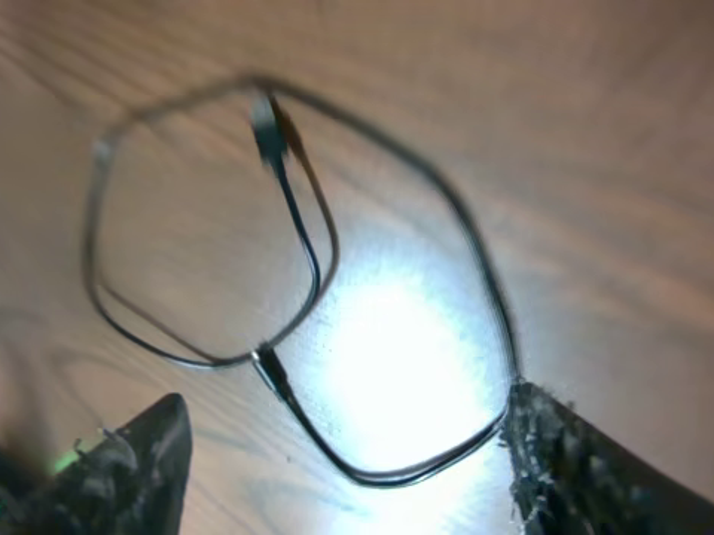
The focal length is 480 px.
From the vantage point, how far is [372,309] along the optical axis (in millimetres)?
265

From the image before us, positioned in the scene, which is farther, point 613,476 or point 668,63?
point 668,63

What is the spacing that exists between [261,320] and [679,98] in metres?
0.235

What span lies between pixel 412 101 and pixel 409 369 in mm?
139

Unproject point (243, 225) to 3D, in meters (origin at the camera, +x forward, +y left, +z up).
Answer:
(0.285, 0.068, 0.025)

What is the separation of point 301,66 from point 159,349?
222mm

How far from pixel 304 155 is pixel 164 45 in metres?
0.111

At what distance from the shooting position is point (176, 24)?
26.8 centimetres

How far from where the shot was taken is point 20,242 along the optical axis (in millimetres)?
379

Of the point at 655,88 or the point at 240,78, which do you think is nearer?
the point at 655,88

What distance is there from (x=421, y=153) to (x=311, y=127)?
61mm

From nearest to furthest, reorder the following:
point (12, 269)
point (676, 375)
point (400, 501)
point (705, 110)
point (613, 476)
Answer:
point (613, 476) → point (705, 110) → point (676, 375) → point (400, 501) → point (12, 269)

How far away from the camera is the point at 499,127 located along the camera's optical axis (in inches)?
8.50

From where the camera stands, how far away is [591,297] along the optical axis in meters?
0.219

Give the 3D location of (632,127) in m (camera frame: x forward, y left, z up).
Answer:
(0.196, -0.110, 0.056)

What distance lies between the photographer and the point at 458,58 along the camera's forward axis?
0.706 feet

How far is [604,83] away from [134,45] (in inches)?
10.09

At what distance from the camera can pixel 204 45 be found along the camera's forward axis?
0.866ft

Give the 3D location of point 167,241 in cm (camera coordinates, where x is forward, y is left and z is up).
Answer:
(31.3, 12.5, 1.7)

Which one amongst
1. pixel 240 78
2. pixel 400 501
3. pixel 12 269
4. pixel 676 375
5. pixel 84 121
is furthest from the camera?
pixel 12 269

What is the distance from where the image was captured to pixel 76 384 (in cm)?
39.7

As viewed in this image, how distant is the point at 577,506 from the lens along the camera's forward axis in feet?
0.233

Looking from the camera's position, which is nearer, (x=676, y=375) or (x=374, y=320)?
(x=676, y=375)
